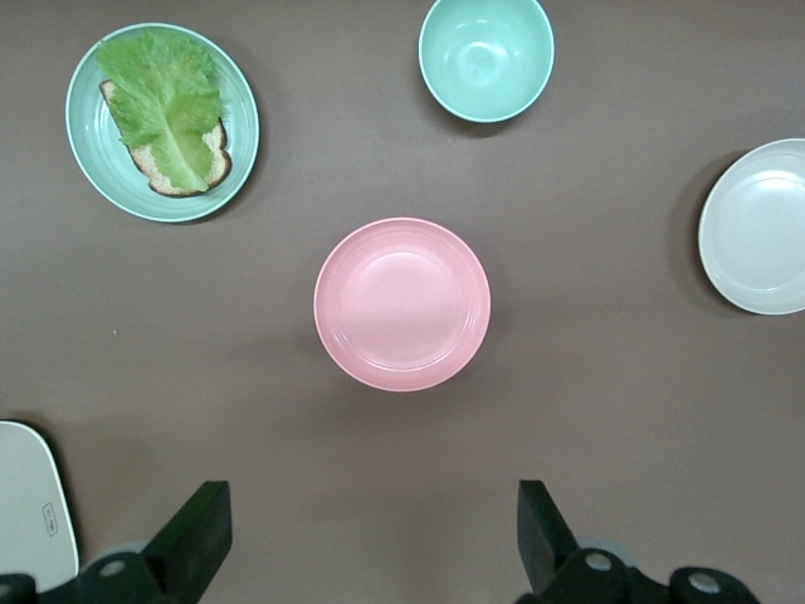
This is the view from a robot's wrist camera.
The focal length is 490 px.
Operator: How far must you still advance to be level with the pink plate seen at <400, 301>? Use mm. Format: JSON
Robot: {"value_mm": 405}
